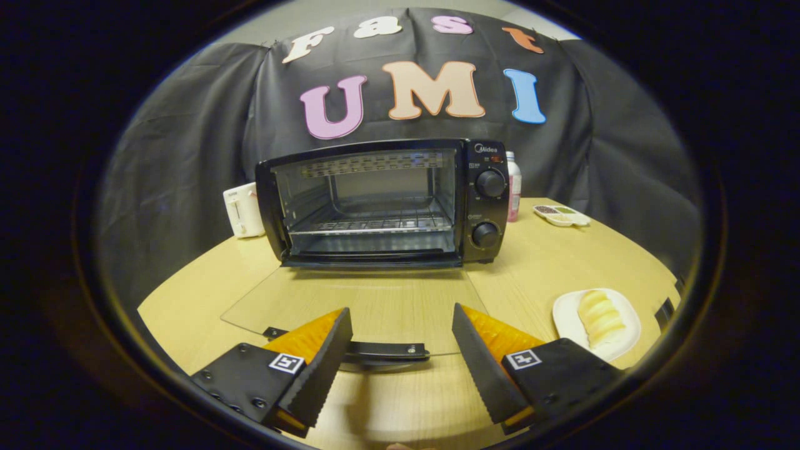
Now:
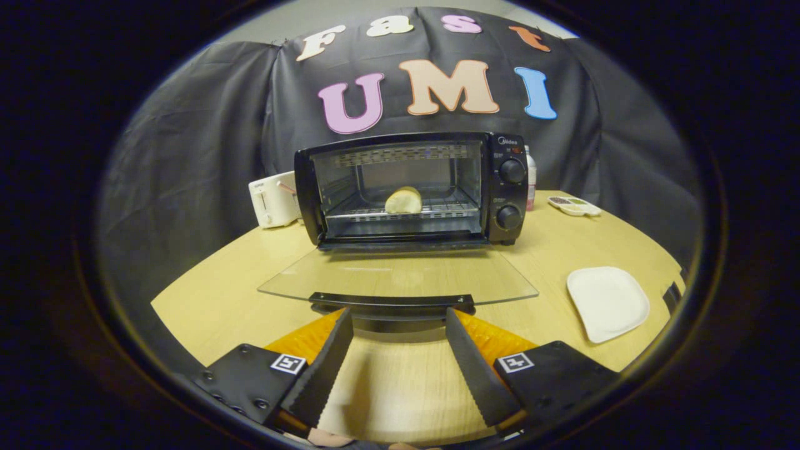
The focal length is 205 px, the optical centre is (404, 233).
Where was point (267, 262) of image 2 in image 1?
[238, 277]
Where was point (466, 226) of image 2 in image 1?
[440, 243]
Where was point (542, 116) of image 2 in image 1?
[530, 120]
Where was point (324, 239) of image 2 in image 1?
[288, 256]
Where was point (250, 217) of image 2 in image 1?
[227, 225]
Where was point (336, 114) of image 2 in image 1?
[316, 119]
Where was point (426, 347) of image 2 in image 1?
[385, 380]
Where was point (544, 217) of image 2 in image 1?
[529, 228]
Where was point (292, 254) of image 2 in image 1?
[265, 266]
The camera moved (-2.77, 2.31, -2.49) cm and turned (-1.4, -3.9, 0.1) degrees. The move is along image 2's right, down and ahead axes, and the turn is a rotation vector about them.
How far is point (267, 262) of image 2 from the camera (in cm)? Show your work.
In image 1: (238, 277)
Lens distortion: too large to triangulate
Estimated depth ≈ 32.7 cm
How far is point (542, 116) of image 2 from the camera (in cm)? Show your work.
In image 1: (530, 120)
Lens distortion: too large to triangulate
Estimated depth ≈ 56.5 cm
